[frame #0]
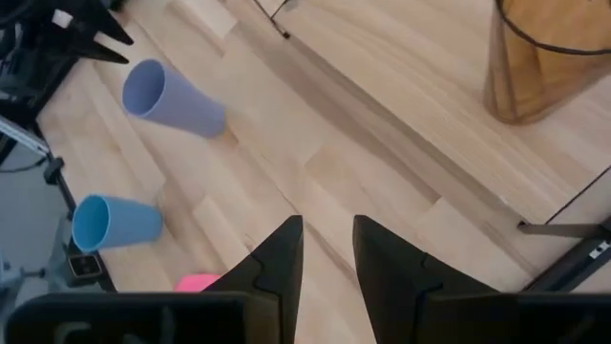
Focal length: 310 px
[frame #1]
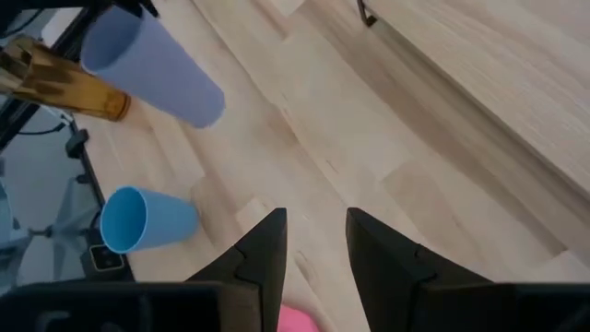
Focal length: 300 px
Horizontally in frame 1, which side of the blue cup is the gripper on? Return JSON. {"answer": "right"}
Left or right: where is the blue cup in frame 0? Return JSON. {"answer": "left"}
